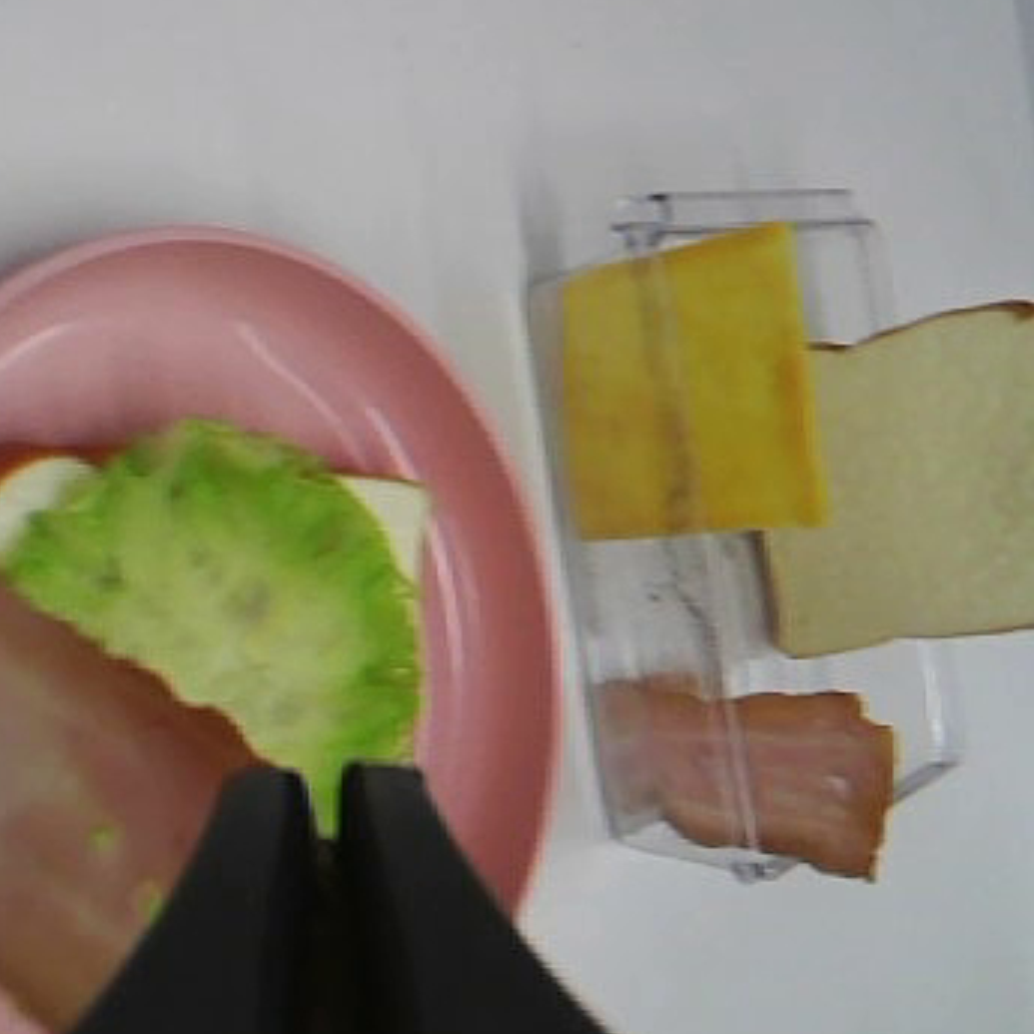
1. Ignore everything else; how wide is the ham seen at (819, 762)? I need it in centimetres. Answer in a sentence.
In reality, the ham seen at (819, 762) is 3.9 cm wide.
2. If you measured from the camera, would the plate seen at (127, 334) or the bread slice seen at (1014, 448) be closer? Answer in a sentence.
Between the plate seen at (127, 334) and the bread slice seen at (1014, 448), the one more in the foreground is the plate.
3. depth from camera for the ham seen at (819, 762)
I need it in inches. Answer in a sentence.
In camera coordinates, the ham seen at (819, 762) has a depth of 14.9 in.
